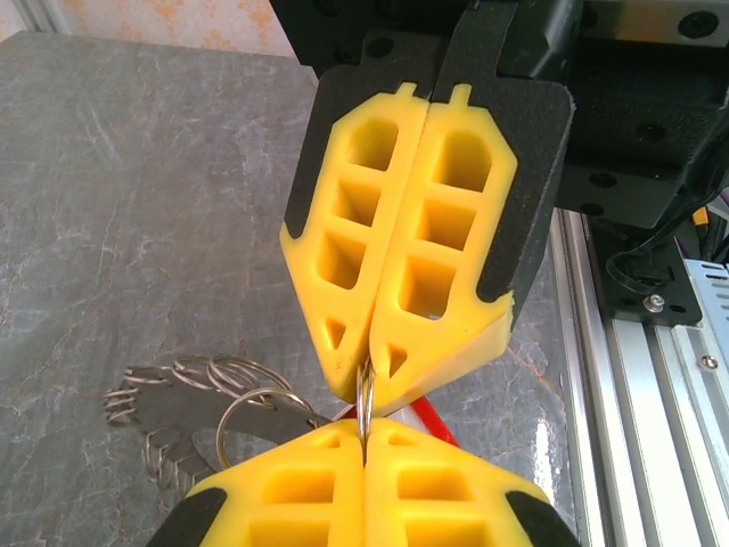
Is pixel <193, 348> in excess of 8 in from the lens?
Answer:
yes
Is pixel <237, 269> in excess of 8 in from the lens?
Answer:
yes
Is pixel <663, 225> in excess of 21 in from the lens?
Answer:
no
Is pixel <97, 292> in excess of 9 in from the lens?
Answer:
yes
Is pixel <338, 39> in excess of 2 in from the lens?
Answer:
yes
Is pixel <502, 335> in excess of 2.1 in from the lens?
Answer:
yes
